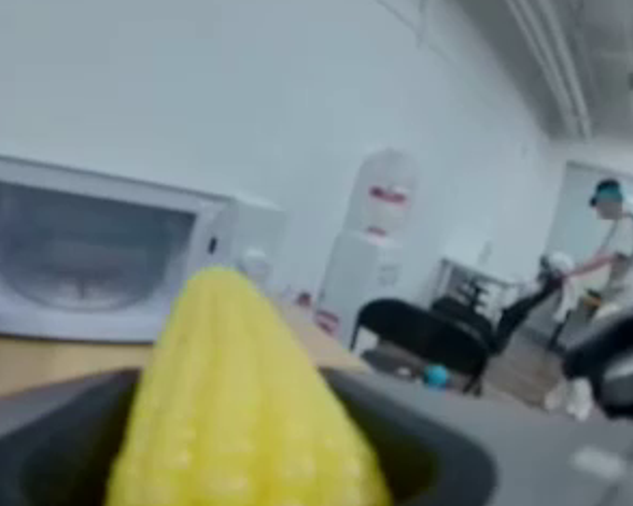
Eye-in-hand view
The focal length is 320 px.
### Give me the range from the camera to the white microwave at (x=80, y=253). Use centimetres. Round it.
Close to 52 centimetres.

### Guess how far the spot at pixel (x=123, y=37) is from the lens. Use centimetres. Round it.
About 80 centimetres.

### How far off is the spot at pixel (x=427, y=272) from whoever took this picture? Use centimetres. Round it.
Its depth is about 272 centimetres.

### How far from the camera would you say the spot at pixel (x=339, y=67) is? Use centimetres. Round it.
I'd say 148 centimetres.

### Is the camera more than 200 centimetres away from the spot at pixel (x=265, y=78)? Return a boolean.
False

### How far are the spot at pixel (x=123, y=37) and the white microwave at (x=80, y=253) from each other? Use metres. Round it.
~0.80 metres

